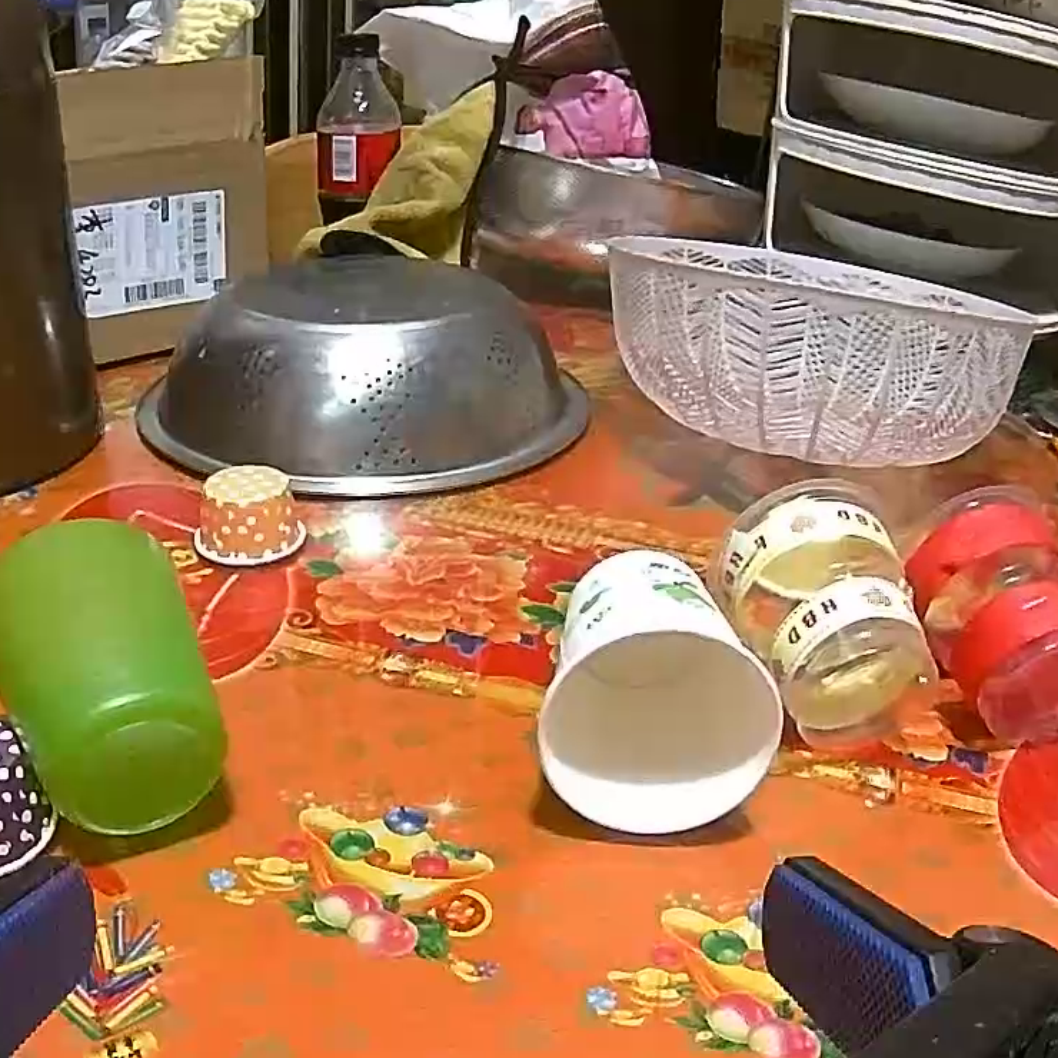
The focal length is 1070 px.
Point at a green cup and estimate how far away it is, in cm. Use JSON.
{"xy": [80, 619], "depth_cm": 31.0}
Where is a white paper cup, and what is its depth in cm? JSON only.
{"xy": [659, 722], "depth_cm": 31.2}
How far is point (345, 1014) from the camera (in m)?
0.27
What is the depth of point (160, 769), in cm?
30.5
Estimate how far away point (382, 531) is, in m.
0.49
